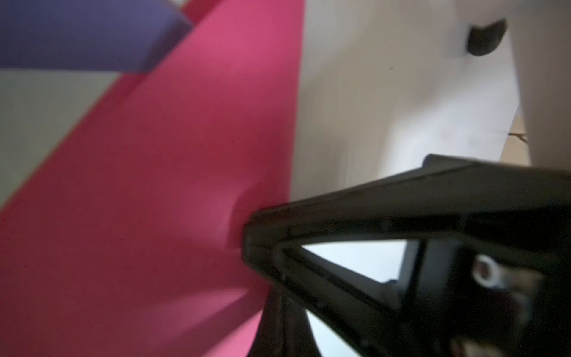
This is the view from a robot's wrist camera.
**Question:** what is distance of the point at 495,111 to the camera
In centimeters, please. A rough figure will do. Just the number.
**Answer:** 27

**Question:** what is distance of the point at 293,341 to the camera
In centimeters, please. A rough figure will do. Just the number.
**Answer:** 6

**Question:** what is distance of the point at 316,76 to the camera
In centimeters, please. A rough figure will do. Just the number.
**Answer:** 8

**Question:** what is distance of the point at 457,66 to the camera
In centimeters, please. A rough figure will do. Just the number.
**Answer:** 15

